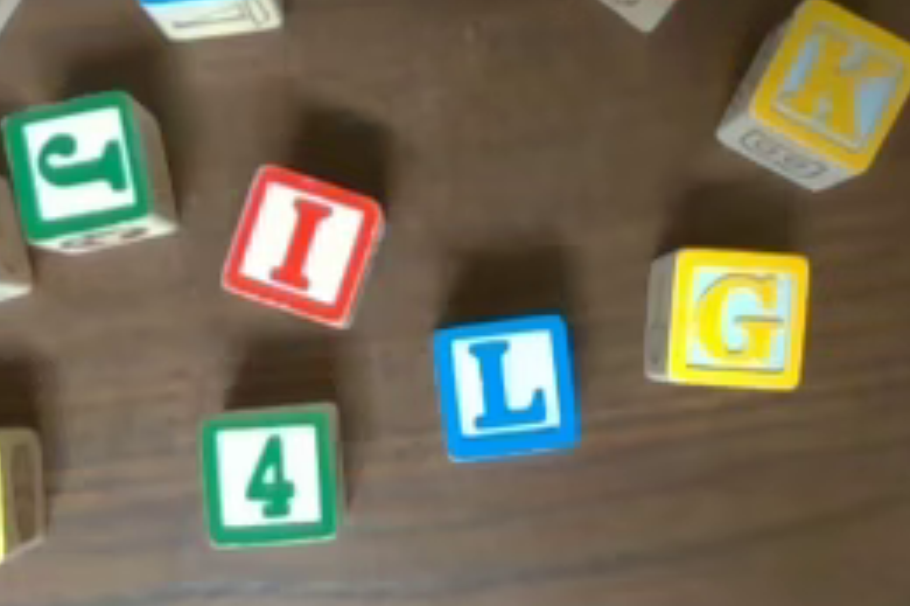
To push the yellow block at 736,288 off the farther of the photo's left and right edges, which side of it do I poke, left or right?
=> right
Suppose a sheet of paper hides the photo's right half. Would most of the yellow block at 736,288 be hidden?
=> yes
